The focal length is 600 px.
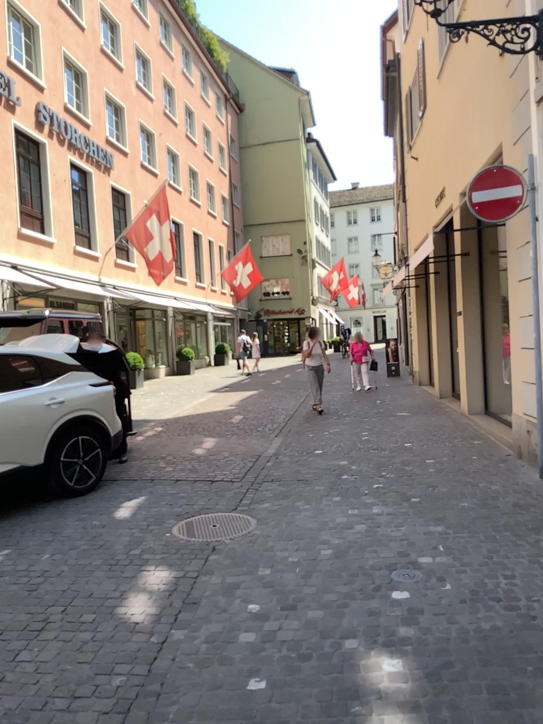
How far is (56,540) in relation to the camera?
15.6 ft

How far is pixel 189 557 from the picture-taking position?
14.1ft

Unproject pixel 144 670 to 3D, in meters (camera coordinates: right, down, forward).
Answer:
(-0.62, 1.49, 2.88)

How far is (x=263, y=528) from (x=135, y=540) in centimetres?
100

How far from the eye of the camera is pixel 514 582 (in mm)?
3521

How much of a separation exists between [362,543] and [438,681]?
1.75 m

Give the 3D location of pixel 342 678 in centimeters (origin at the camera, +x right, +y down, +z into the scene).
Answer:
(31, 143, 268)

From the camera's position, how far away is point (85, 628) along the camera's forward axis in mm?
3309

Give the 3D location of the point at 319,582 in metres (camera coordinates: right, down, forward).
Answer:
(0.29, 1.39, 3.74)

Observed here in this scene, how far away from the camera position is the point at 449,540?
4266 mm

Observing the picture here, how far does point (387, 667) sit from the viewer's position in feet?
8.98

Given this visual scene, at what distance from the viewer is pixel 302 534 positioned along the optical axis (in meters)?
4.63

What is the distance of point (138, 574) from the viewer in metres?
4.03

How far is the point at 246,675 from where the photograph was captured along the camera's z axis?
277 cm
